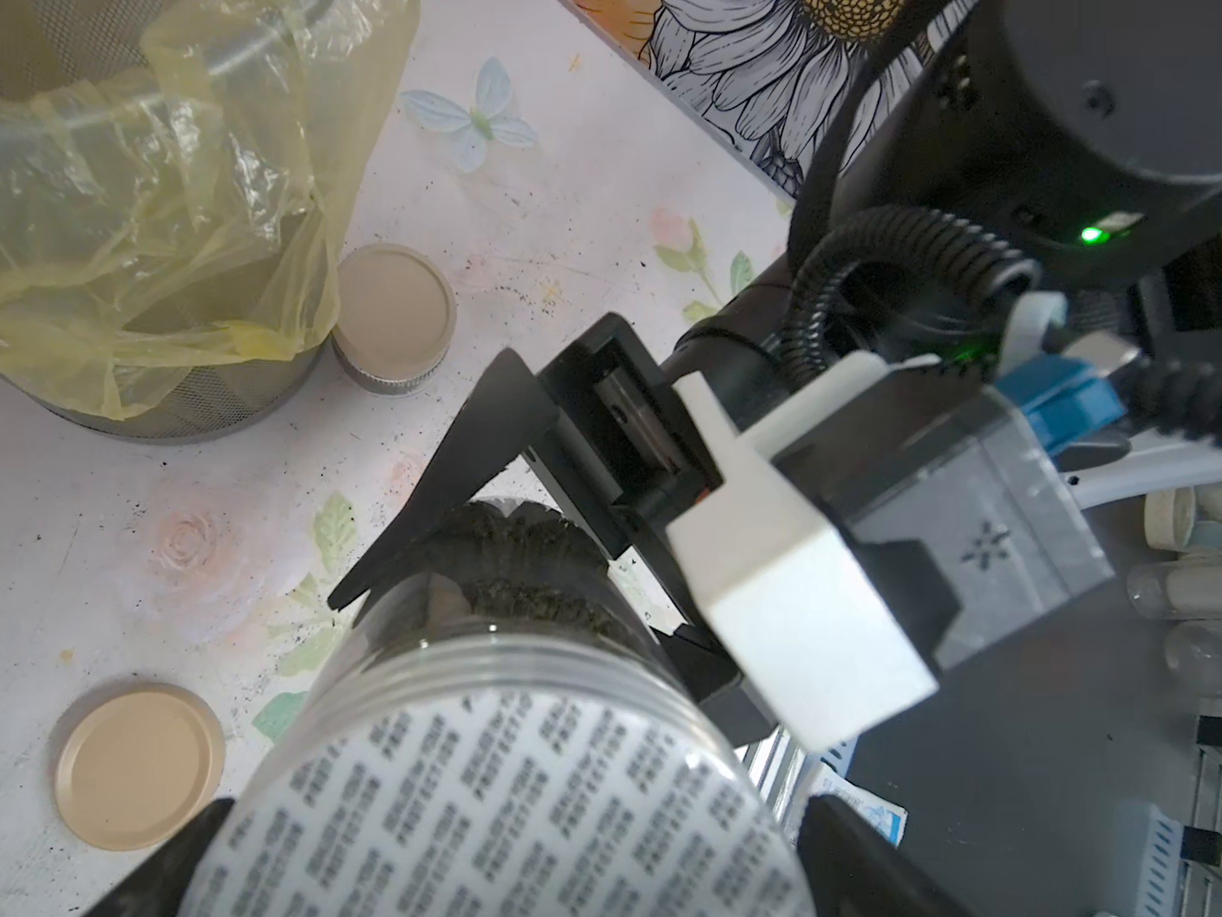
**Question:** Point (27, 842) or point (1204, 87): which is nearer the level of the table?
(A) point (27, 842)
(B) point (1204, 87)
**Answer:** A

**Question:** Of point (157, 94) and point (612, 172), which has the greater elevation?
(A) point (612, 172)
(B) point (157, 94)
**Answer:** B

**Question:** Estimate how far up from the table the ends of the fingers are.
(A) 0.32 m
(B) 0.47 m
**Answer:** A

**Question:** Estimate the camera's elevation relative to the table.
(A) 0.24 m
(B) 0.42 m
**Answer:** B

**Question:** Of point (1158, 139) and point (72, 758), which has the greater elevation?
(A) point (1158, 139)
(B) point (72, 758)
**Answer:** A

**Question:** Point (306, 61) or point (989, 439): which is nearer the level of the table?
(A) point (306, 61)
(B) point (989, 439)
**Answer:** A

